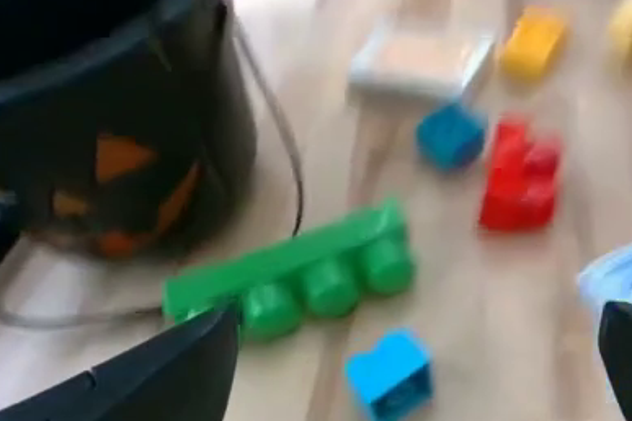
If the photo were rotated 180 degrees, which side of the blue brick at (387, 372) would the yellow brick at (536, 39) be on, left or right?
left
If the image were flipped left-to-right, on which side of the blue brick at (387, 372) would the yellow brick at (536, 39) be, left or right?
left
